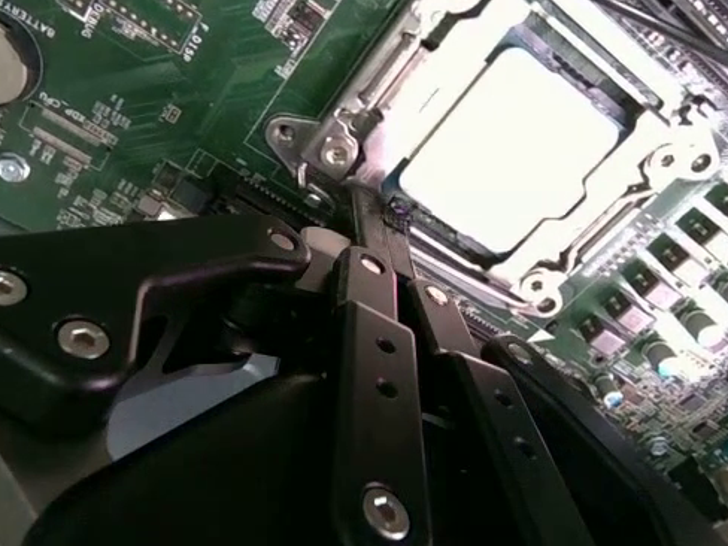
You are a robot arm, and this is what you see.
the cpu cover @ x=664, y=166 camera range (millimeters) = 153
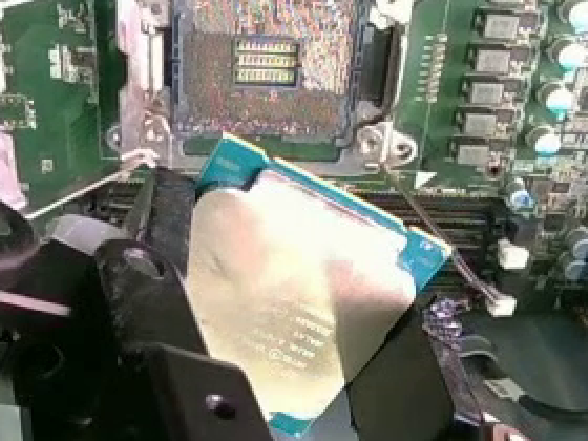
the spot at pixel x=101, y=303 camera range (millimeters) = 102
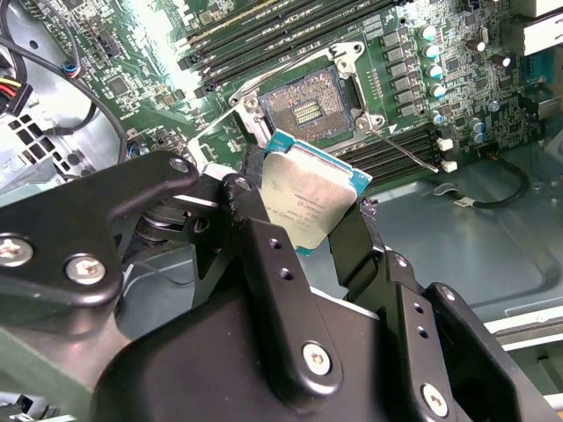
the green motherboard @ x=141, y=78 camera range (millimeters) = 252
